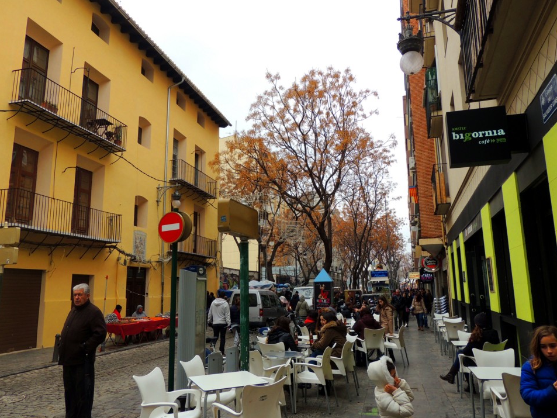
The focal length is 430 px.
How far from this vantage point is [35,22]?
1461 centimetres

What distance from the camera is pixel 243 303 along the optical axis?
642cm

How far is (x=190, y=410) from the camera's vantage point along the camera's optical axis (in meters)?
5.46

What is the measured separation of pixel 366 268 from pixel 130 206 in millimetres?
29035

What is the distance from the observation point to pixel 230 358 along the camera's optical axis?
7119mm

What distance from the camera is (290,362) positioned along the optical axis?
6775 millimetres

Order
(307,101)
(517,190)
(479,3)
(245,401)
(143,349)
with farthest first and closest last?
1. (307,101)
2. (143,349)
3. (517,190)
4. (479,3)
5. (245,401)

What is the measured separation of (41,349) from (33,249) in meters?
3.25

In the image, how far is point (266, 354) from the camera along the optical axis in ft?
24.3

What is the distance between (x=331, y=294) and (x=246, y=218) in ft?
51.6

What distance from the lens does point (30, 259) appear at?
46.0 feet

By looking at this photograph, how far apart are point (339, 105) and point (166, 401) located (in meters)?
14.6

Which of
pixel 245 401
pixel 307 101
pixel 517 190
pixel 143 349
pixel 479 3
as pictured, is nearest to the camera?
pixel 245 401

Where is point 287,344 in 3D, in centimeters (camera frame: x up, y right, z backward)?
(-253, 16, -815)

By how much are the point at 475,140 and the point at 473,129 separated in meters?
0.15

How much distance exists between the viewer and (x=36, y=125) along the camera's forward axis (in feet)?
47.1

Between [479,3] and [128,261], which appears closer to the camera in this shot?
[479,3]

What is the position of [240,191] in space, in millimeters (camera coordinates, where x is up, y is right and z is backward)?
(1016, -2195, -25086)

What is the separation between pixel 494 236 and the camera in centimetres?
909

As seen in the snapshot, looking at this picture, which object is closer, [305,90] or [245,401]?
[245,401]

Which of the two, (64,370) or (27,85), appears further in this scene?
(27,85)

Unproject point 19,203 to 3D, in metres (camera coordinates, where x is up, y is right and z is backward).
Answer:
(0.19, -8.29, -13.91)

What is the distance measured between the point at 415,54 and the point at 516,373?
5.03m
